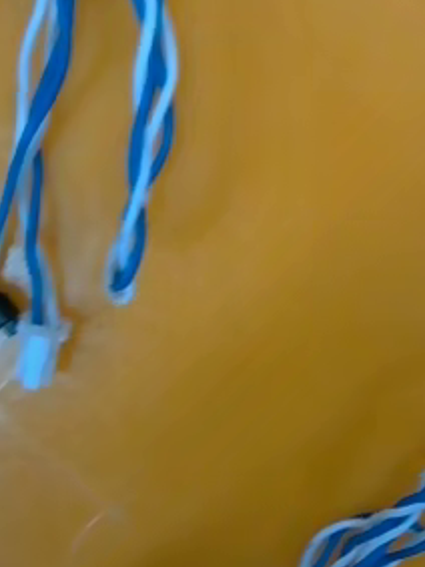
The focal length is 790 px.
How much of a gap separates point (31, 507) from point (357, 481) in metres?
0.045

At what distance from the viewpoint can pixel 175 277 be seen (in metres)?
0.097

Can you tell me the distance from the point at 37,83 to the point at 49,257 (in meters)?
0.020

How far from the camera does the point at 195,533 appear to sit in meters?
0.106

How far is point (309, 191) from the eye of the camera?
9.3cm

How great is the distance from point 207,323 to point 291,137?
2.5 centimetres

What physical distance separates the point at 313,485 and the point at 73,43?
0.202 feet

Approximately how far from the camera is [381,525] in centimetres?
9.7

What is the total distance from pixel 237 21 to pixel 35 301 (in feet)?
0.130

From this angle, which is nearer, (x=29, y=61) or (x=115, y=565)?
(x=29, y=61)

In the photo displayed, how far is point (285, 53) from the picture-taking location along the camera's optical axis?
89 millimetres

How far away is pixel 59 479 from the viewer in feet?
0.348

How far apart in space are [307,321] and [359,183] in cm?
1.8

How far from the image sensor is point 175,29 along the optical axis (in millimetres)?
90

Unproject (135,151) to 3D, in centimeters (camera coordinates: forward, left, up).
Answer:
(7.9, 0.7, 1.3)

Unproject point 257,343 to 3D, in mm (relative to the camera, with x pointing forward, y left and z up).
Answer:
(98, -6, -8)

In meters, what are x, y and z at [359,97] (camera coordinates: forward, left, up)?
(0.089, -0.017, 0.021)

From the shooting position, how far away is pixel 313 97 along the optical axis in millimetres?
90

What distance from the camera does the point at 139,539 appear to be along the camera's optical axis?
10.7cm
